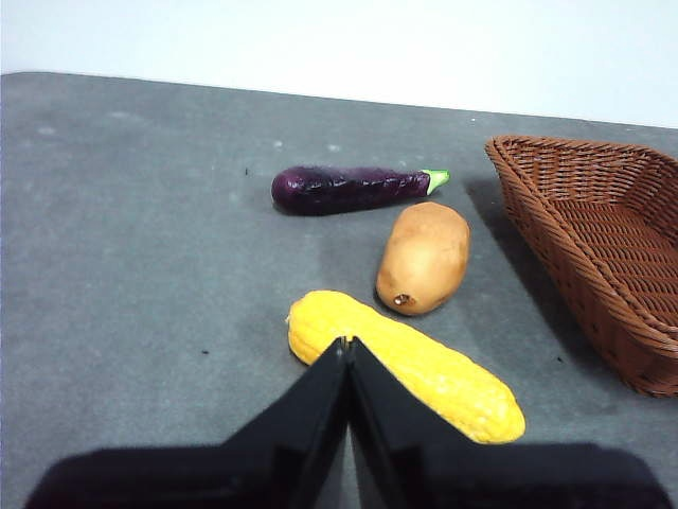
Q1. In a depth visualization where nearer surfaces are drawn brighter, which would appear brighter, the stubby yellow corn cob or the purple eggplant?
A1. The stubby yellow corn cob

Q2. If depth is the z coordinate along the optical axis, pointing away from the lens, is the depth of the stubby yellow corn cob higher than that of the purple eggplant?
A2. No

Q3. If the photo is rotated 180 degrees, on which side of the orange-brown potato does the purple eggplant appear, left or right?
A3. Right

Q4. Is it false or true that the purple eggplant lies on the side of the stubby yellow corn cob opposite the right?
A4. True

